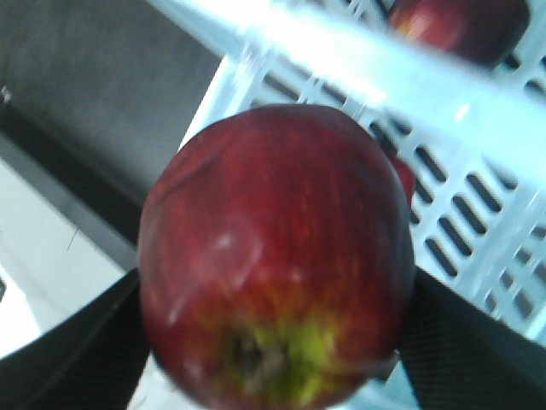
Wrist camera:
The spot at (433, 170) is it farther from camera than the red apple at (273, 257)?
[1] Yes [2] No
[1] Yes

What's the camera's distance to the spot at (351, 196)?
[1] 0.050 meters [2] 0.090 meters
[2] 0.090 meters

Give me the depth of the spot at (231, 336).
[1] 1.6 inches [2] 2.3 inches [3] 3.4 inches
[3] 3.4 inches

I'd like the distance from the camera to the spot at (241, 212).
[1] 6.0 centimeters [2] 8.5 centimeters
[2] 8.5 centimeters

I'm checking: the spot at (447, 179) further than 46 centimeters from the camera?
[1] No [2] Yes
[1] No

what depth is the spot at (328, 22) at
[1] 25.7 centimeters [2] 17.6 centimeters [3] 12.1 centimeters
[3] 12.1 centimeters

